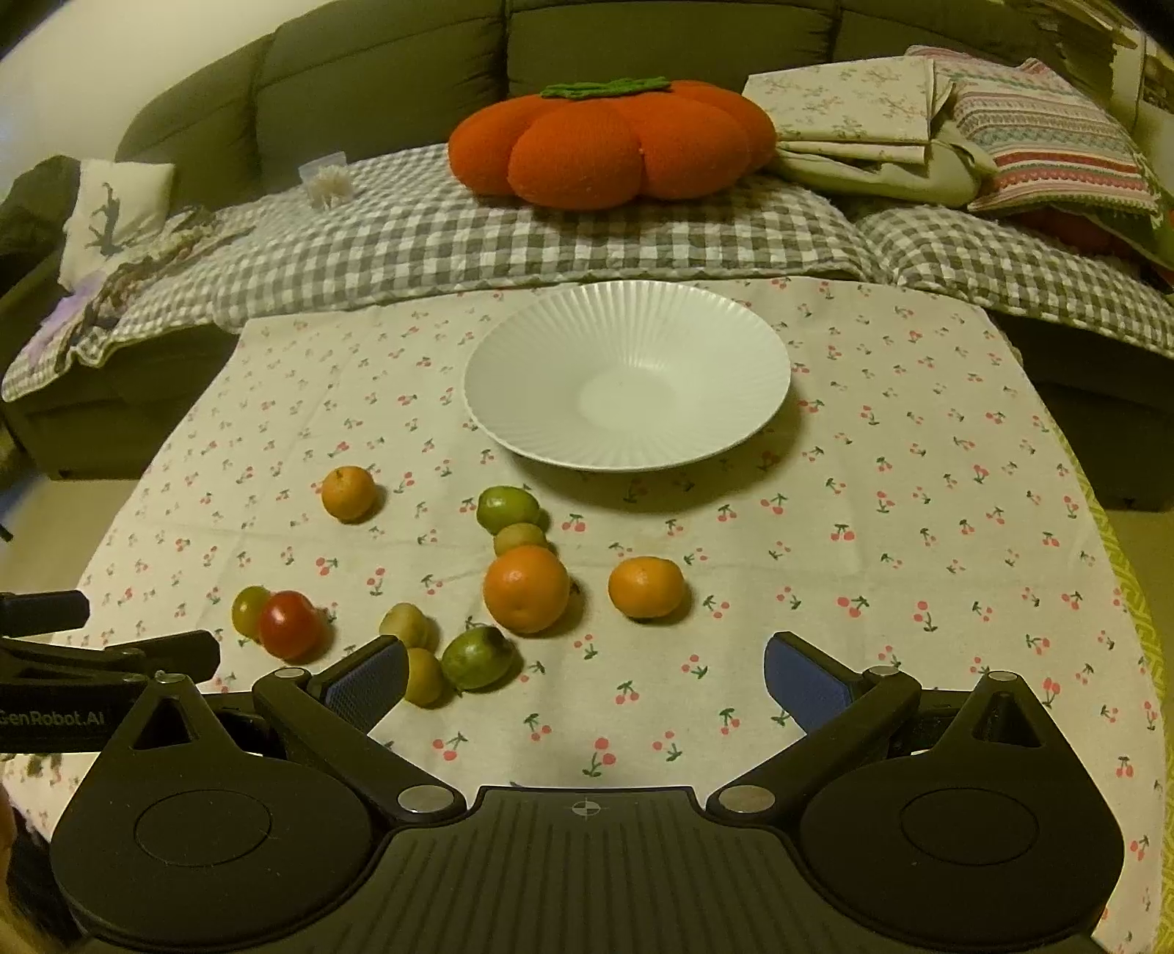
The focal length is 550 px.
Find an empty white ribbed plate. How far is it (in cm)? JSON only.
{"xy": [507, 353], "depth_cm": 37.7}
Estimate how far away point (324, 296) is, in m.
0.515
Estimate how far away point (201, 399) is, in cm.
46.4
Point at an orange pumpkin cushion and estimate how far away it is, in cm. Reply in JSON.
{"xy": [608, 140], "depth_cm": 41.9}
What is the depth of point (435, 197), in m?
0.543
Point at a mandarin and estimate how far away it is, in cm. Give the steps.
Location: (645, 585)
Edge pixels: (609, 595), (685, 582)
Span in pixels = sqrt((685 - 609)^2 + (595 - 582)^2) = 77 px
Real span: about 3.7 cm
Depth = focal length * real span / span in pixels = 550 * 3.7 / 77 = 26.4 cm
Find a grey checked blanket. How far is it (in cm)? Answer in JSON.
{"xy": [412, 235], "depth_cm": 50.3}
